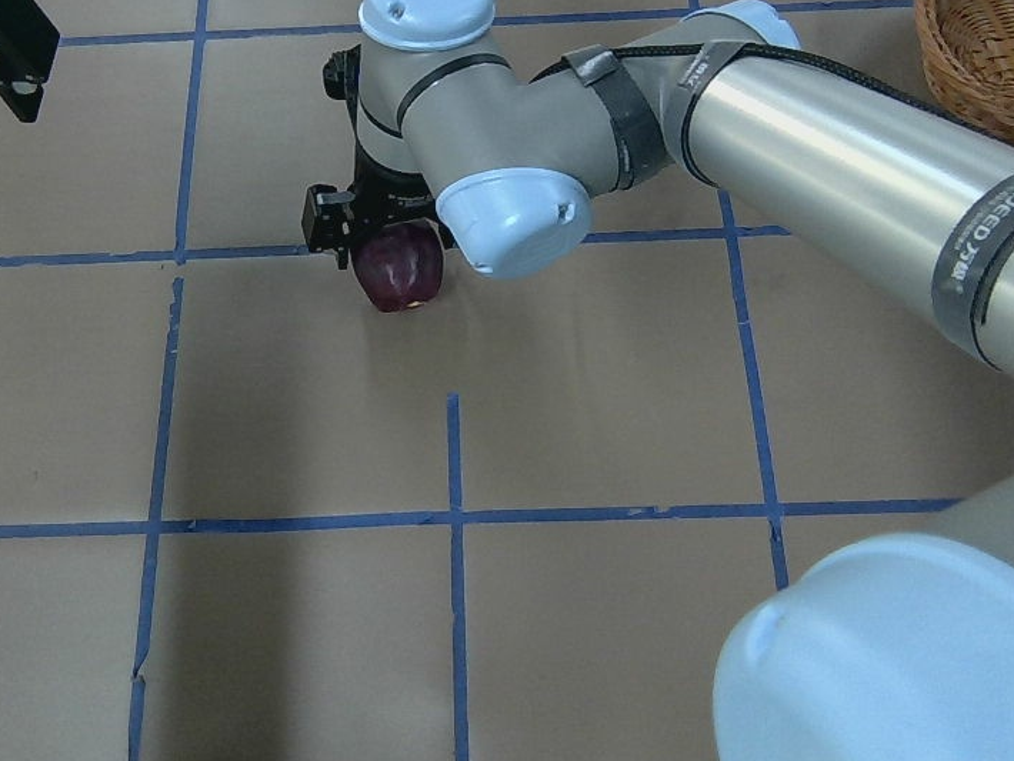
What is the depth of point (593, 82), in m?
0.55
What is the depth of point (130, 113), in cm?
95.7
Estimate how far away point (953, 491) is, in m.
0.77
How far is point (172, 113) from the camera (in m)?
0.95
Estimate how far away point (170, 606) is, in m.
0.77
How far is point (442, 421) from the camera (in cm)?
81.9
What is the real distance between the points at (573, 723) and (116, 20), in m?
0.77
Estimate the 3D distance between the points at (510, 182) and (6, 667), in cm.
55.4
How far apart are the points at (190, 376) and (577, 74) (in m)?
0.45
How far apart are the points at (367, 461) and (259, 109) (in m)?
0.36
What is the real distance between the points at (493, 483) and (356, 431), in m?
0.12
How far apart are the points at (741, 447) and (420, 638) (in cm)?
29.4
